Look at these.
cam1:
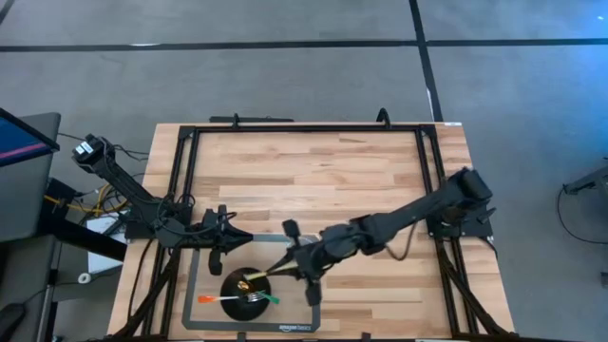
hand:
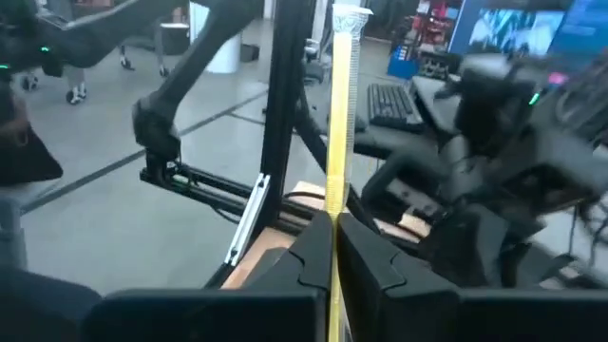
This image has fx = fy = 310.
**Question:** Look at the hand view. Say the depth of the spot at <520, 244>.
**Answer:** It's roughly 8.5 in from the lens.

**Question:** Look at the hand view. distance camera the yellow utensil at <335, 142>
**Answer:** 4.3 in from the camera.

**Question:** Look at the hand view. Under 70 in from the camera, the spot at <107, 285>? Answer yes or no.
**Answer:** yes

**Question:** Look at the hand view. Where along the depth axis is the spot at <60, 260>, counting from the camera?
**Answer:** I'd estimate 50.4 in.

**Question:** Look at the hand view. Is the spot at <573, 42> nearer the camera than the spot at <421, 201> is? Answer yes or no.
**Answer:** no

